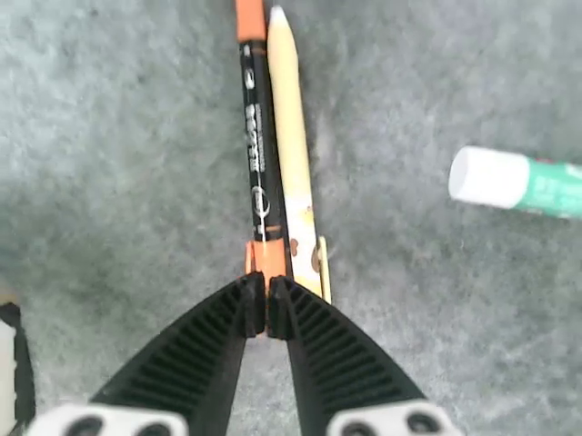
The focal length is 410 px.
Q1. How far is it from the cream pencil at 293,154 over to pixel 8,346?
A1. Looks like 148 mm.

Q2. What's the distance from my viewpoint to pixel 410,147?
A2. About 165 mm from the camera.

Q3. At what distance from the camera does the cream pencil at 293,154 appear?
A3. That's 157 mm.

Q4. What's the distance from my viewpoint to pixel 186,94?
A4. 164 mm from the camera.

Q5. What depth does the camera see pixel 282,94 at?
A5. Depth: 154 mm.

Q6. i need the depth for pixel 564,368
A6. The depth is 177 mm.

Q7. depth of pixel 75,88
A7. Roughly 166 mm from the viewpoint.

